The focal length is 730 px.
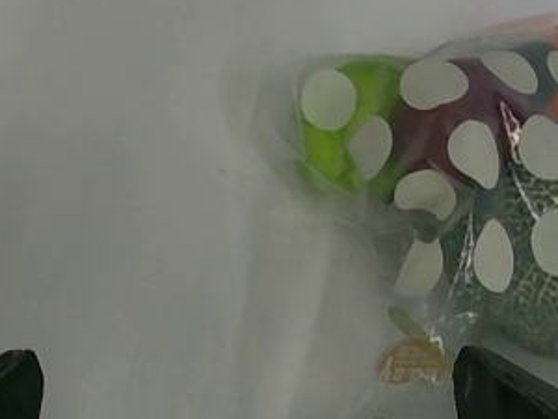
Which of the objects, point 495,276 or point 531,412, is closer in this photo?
point 531,412

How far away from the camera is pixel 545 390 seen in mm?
116

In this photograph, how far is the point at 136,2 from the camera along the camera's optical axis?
0.411 m

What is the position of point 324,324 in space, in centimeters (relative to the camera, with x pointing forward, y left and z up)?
(39.1, -2.4, -6.2)

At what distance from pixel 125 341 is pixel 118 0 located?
7.40 inches

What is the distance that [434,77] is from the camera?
12.93 inches

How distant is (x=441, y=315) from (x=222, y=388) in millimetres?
122

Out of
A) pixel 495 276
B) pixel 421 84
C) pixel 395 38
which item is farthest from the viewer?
pixel 395 38

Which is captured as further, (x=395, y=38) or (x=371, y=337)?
(x=395, y=38)

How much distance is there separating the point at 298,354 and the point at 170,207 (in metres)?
0.103

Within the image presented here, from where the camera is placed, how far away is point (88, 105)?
0.385 metres

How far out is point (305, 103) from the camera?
0.374 meters

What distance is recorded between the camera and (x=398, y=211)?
0.327 m

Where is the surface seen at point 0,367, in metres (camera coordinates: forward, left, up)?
(0.128, 0.051, -0.029)

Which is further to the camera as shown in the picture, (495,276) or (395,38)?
(395,38)

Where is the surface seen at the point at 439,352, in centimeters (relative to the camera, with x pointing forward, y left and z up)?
(30.6, -6.8, -6.1)

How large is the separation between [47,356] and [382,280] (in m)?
0.185

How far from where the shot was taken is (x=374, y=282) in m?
0.407

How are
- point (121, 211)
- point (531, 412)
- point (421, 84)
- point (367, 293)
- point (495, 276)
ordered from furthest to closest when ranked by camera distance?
point (367, 293), point (121, 211), point (421, 84), point (495, 276), point (531, 412)

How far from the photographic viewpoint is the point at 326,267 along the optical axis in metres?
0.400

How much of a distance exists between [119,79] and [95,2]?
4.6 cm

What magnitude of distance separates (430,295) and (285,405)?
110 mm

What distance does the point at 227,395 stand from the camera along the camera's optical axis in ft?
1.195
